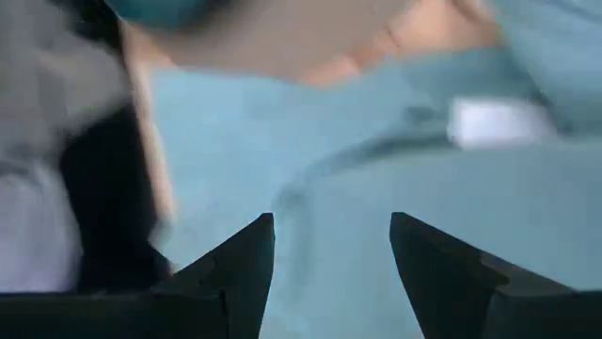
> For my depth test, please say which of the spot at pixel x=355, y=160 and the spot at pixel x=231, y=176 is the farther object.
the spot at pixel x=231, y=176
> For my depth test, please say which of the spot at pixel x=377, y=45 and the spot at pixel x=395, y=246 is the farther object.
the spot at pixel x=377, y=45
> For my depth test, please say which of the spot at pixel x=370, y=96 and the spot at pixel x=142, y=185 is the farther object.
the spot at pixel x=142, y=185
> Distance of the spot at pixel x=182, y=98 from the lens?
around 29.0 cm
